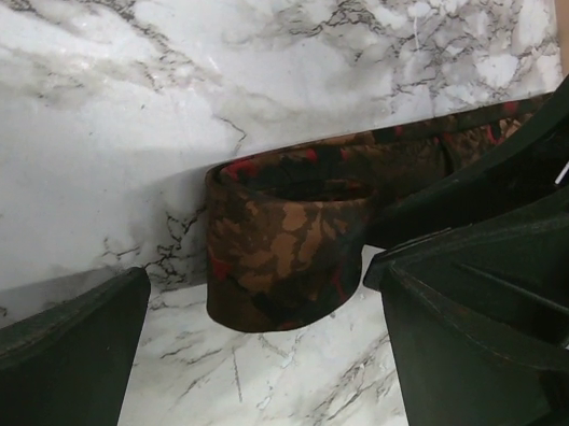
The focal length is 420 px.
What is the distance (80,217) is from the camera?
139 mm

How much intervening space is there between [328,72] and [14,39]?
13.2 cm

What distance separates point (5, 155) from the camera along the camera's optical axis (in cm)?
12.2

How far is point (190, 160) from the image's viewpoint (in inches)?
6.44

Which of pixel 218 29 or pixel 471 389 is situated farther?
pixel 218 29

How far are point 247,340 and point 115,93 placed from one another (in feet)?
0.402

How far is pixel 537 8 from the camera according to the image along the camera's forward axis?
0.365m

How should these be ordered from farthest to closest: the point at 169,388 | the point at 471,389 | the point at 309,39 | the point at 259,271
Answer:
the point at 309,39, the point at 169,388, the point at 259,271, the point at 471,389

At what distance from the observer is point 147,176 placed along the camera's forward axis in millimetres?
153

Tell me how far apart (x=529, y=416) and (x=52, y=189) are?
13.6 cm

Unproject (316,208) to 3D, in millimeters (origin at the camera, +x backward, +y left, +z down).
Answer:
(-152, -11, -2)

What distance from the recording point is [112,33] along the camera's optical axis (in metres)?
0.137

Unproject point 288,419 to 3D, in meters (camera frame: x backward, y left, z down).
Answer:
(-0.229, -0.002, 0.114)

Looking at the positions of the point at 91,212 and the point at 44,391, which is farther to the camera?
the point at 91,212

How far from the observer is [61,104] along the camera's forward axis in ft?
0.428

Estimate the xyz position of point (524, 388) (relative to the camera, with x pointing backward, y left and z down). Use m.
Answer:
(-0.062, -0.036, 0.026)

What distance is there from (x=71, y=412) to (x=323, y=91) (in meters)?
0.167

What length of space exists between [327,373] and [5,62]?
0.701ft

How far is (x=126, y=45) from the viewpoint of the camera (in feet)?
0.462

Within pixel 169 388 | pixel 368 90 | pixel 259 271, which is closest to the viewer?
pixel 259 271

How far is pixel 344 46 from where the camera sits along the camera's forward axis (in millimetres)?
211

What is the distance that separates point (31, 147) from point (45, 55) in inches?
1.09

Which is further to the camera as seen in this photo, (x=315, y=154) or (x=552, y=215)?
(x=315, y=154)
